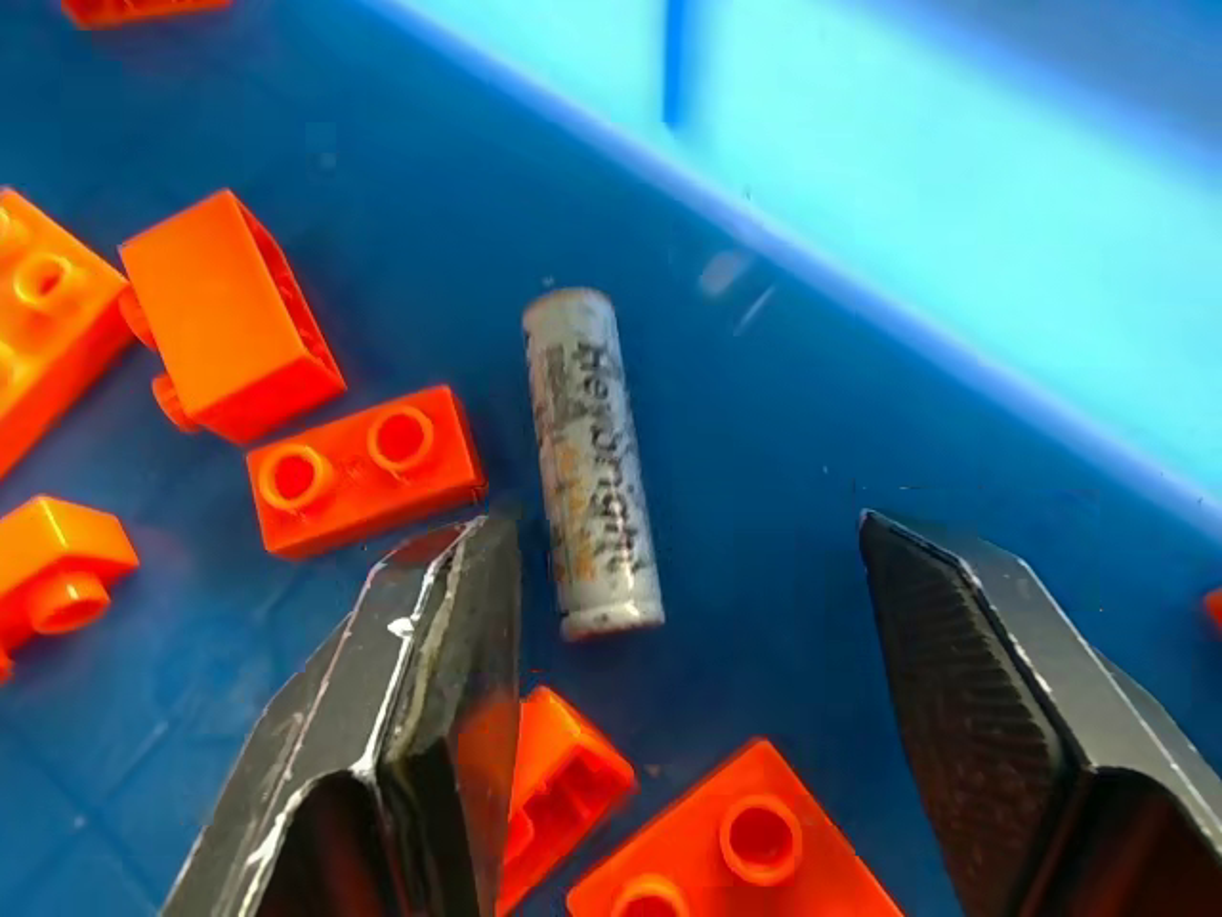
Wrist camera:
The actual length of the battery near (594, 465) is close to 5 cm.
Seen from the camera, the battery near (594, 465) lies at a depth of 10 cm.
